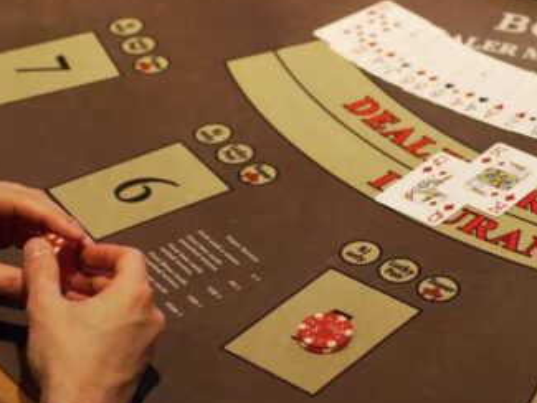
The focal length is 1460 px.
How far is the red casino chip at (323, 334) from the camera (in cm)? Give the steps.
Edge pixels: (292, 335), (353, 335)
True span ~ 5.8 cm
Apparent span = 353 - 292 = 61 px
Depth = focal length * true span / apparent span = 1460 * 5.8 / 61 = 138.8 cm
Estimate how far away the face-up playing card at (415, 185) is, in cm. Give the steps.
Edge pixels: (397, 212), (466, 162)
True span ~ 9.4 cm
Apparent span = sqrt((466 - 397)**2 + (212 - 162)**2) = 85 px
Depth = focal length * true span / apparent span = 1460 * 9.4 / 85 = 161.5 cm
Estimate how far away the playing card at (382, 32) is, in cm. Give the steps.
Edge pixels: (314, 32), (449, 38)
True span ~ 17.8 cm
Apparent span = sqrt((449 - 314)**2 + (38 - 32)**2) = 135 px
Depth = focal length * true span / apparent span = 1460 * 17.8 / 135 = 192.5 cm
